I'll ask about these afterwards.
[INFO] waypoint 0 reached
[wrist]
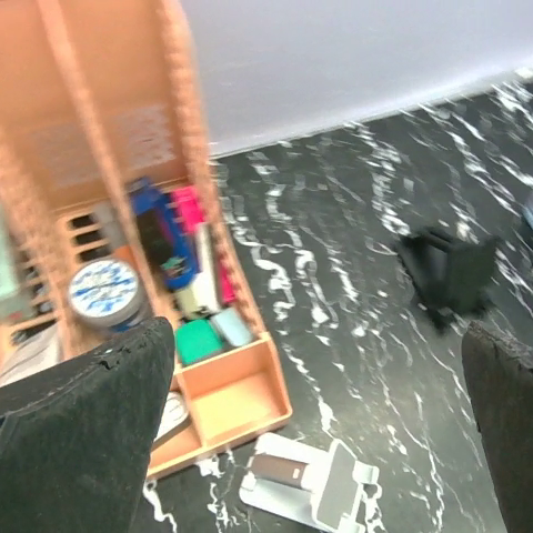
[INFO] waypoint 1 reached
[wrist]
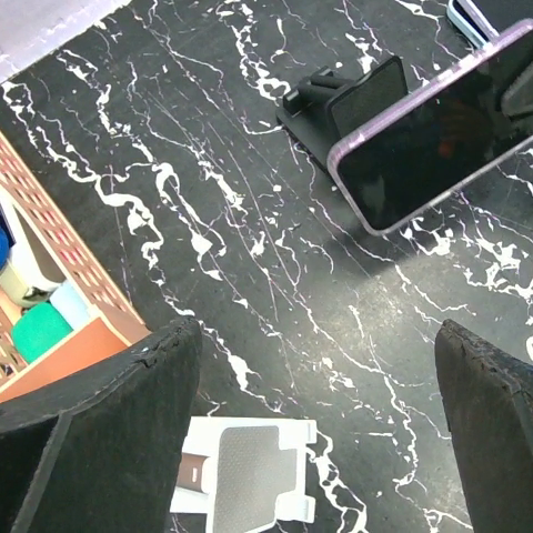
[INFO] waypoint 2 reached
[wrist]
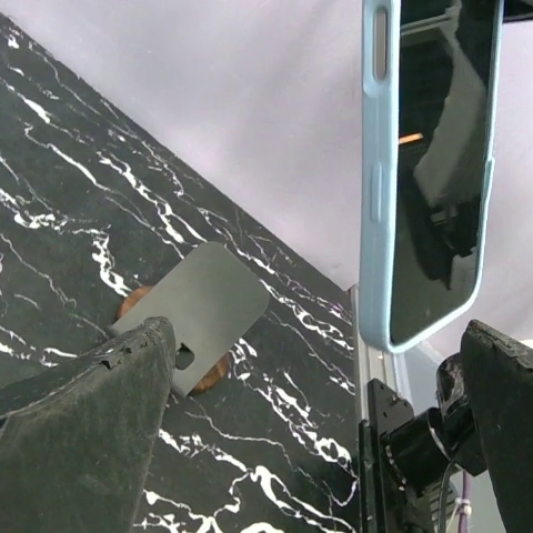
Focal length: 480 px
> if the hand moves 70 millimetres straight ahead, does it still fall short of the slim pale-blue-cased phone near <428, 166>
no
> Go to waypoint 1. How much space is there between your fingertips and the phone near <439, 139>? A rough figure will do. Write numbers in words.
one hundred eighty-nine millimetres
